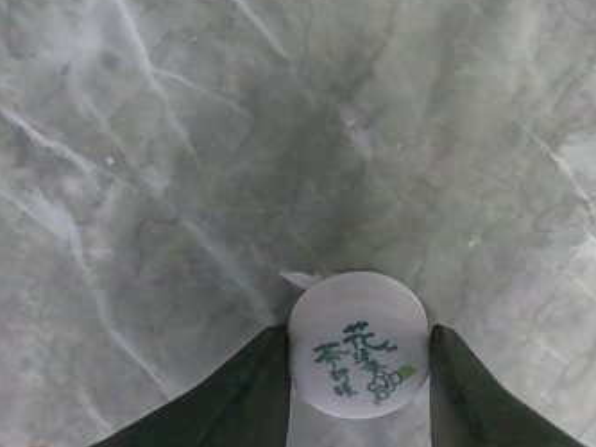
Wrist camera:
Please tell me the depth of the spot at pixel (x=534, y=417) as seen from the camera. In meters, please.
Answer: 0.091 meters
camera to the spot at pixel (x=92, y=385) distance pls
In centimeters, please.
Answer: 15.6 centimeters
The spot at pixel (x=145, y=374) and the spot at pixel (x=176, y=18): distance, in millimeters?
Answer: 75 millimeters
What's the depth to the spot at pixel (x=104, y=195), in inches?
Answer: 5.4 inches
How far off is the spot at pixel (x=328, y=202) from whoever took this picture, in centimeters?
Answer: 13.7 centimeters
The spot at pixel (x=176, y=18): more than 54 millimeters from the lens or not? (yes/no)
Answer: yes
